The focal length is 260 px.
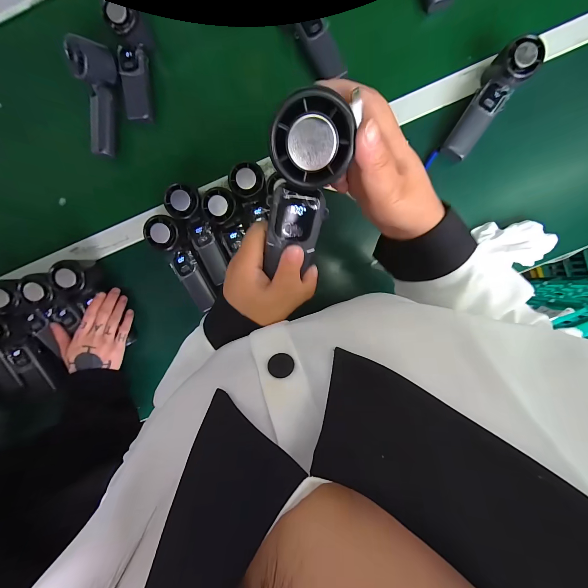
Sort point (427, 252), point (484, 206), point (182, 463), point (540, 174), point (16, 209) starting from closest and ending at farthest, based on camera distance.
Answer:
point (182, 463), point (427, 252), point (540, 174), point (484, 206), point (16, 209)

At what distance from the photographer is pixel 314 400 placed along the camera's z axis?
6.83 inches

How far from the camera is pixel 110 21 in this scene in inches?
15.48

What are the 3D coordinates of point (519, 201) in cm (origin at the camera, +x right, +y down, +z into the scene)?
(45.2, -18.6, 52.5)

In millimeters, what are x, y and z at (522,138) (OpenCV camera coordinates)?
(439, -299, 503)

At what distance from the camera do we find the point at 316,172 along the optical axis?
0.567 feet

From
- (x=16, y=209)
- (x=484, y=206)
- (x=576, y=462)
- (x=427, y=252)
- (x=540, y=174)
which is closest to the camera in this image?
(x=576, y=462)

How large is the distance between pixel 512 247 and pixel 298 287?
0.389 m

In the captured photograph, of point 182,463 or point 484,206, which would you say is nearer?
point 182,463

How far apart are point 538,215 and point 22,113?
1.137 meters

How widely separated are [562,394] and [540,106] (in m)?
0.607

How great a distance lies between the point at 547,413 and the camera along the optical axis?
0.128 meters

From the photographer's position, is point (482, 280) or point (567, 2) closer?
point (482, 280)

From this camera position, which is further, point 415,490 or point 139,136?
point 139,136

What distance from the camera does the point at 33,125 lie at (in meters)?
0.629

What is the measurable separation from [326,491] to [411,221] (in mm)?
188

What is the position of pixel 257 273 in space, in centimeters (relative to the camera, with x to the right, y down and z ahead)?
(-3.2, -1.7, 22.6)

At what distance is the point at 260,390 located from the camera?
174 millimetres

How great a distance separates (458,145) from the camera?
40.7 centimetres

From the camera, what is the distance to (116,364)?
17.13 inches

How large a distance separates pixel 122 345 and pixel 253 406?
0.375m

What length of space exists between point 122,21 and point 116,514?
612 mm

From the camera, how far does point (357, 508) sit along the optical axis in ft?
0.420
